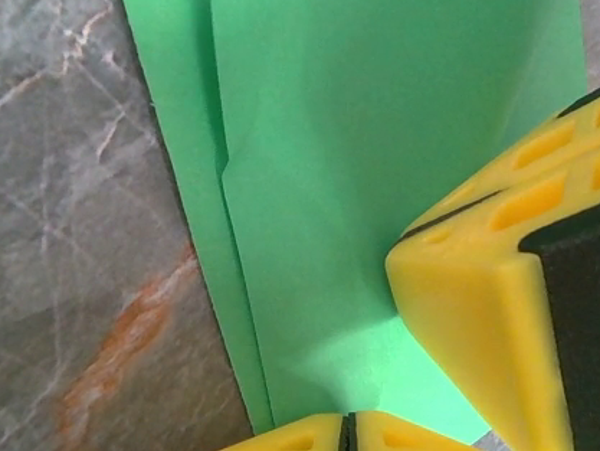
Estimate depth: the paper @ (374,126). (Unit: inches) 3.5 in.
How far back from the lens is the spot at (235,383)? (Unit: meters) 0.083 m.
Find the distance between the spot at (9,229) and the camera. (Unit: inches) 2.6 in.
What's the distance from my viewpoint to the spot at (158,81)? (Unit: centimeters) 7.3 cm.
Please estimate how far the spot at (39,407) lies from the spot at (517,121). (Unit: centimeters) 9.4 cm.
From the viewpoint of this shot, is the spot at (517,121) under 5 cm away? No.
